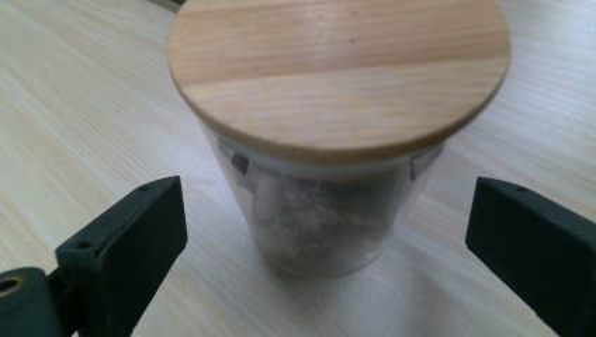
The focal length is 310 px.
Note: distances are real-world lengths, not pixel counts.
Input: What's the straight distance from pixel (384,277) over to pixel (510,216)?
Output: Around 5.6 cm
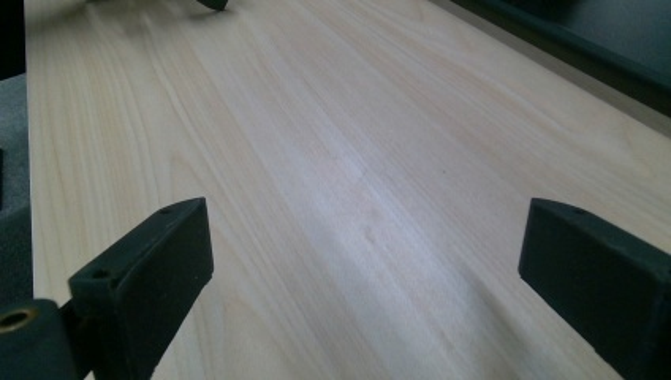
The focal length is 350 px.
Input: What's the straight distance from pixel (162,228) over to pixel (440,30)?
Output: Around 19.4 cm
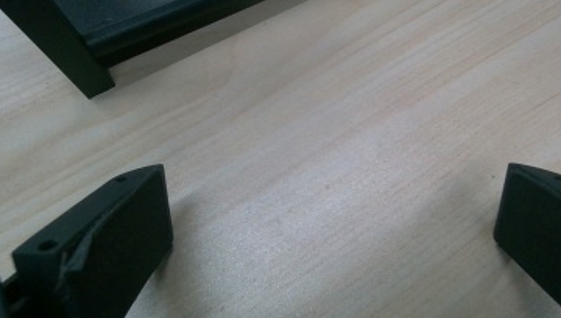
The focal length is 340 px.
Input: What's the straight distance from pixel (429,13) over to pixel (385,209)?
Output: Around 8.8 cm
